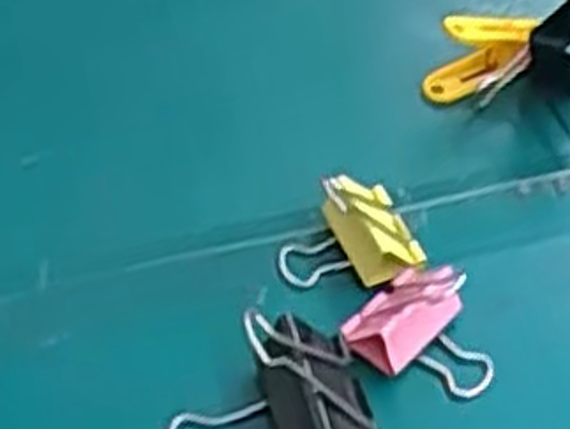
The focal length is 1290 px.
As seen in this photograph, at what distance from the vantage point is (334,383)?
34.2 cm

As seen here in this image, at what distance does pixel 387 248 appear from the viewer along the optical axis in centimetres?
37.7

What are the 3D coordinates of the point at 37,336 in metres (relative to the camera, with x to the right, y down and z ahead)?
(-0.068, 0.033, 0.365)

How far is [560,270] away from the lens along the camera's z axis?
389 millimetres

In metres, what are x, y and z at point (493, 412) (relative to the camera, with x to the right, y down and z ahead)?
(0.057, 0.054, 0.355)

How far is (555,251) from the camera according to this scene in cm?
39.5

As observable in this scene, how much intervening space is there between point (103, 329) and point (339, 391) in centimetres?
7.2

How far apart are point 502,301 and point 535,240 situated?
1.07 inches

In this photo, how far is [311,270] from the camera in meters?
0.388

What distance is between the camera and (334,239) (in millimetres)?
390

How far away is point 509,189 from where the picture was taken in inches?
16.17

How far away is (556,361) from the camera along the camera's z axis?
14.36 inches

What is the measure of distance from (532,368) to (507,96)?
0.382ft

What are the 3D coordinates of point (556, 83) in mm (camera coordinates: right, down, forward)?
(95, -45, 442)

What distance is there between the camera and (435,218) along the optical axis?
0.403 metres

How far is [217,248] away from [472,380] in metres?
0.086

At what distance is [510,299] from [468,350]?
0.084 feet

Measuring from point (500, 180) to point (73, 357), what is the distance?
14.9cm
